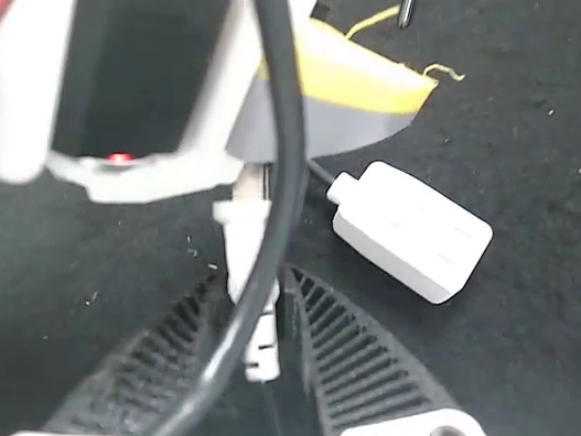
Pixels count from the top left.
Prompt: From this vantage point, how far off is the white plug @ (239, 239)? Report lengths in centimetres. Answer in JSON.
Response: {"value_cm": 12.2}

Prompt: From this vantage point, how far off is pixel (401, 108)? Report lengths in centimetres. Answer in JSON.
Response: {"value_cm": 11.3}

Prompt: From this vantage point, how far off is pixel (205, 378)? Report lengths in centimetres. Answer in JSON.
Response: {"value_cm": 8.7}

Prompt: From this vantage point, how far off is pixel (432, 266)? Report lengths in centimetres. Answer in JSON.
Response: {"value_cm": 15.9}

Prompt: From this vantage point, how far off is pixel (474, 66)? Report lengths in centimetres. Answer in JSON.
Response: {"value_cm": 21.8}

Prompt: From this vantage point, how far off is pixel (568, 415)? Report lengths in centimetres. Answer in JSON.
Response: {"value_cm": 16.2}

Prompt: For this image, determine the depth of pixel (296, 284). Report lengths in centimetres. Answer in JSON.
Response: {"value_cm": 12.2}

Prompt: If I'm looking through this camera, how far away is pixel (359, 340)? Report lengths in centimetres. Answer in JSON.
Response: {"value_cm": 10.0}

